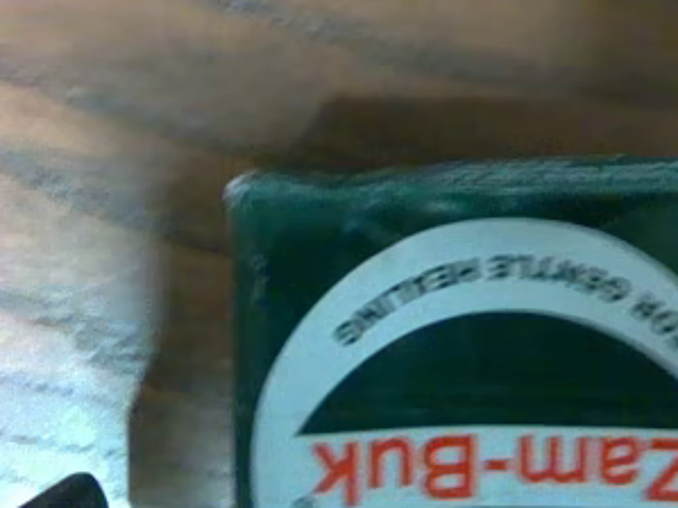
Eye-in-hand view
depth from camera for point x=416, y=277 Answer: Approx. 0.079 metres.
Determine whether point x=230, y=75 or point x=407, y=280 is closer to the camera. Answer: Point x=407, y=280.
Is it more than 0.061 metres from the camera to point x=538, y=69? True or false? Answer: True.
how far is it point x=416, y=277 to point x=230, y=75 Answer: Approx. 0.041 metres.
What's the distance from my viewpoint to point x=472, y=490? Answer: Approx. 0.080 metres.
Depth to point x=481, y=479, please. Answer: Approx. 0.079 metres.
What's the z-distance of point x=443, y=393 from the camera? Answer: Approx. 0.079 metres.
